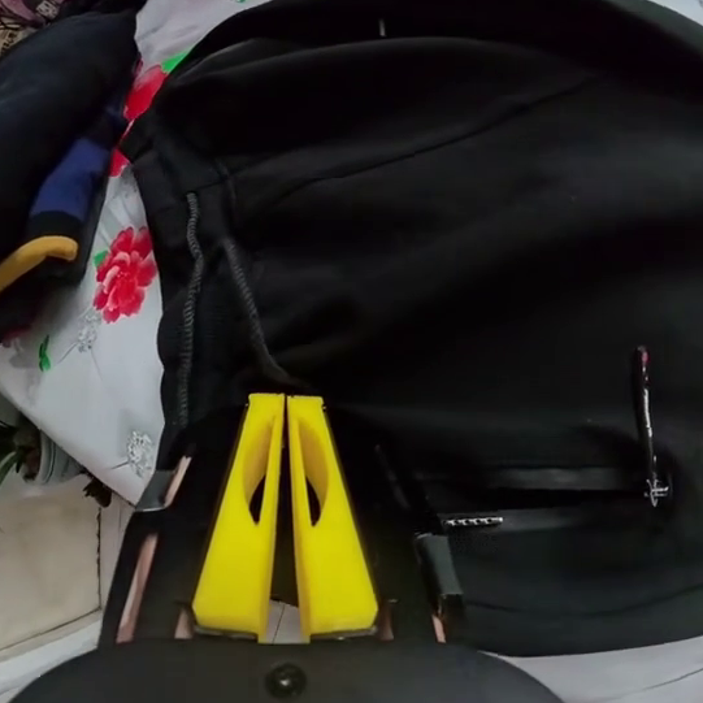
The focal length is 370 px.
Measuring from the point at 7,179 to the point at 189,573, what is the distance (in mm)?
264

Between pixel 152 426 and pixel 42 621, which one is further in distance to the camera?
pixel 42 621

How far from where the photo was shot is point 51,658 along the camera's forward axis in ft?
2.710

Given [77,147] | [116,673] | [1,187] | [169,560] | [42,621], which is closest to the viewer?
[116,673]

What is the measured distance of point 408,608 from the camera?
0.058 meters

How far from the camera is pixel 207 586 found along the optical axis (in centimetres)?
5.6

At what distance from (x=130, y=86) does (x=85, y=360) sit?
27.1 centimetres

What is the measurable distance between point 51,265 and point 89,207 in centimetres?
5.5

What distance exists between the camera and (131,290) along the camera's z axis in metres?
0.220

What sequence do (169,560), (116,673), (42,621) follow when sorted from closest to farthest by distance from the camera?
(116,673)
(169,560)
(42,621)

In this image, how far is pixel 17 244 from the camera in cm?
17.8

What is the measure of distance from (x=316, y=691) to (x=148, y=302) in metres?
0.230

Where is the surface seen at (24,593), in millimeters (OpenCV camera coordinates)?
(-1288, 940, 847)

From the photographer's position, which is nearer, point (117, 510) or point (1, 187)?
point (1, 187)

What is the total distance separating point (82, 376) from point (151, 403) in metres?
0.087

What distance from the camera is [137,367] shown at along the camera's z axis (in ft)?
0.673

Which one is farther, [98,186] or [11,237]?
[98,186]

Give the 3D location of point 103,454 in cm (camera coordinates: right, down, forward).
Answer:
(-17.5, 6.9, 21.2)

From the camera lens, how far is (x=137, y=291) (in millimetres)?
218

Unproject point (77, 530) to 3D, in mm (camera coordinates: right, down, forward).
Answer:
(-1173, 755, 1153)

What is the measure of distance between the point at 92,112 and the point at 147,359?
0.714 ft

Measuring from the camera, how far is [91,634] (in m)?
1.064

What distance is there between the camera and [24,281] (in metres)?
0.201
